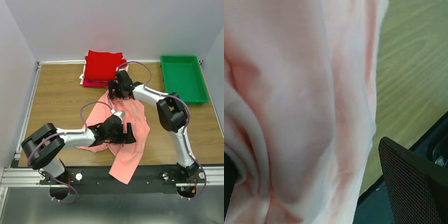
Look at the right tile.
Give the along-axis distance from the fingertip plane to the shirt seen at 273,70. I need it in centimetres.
2.0
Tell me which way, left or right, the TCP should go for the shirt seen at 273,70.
left
